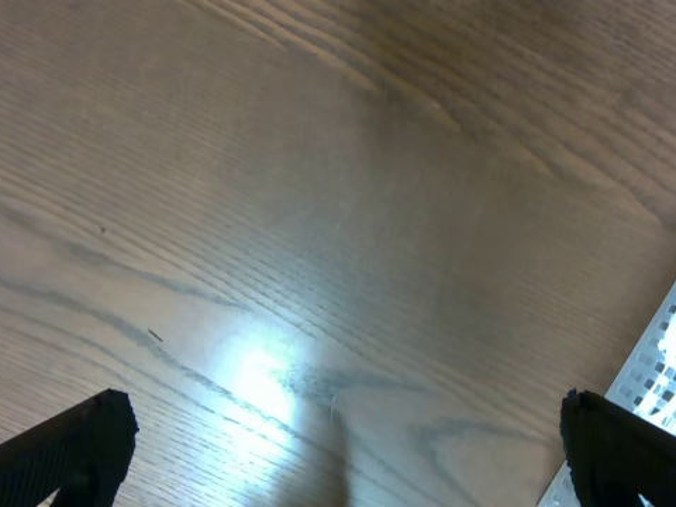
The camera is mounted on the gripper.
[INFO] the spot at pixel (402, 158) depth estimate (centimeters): 33
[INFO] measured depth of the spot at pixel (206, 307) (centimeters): 34
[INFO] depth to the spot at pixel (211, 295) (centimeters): 34
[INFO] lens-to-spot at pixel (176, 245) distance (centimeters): 34
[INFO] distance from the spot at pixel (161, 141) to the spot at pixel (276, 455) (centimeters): 25
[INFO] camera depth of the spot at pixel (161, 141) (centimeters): 33
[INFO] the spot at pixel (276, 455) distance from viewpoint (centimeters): 35
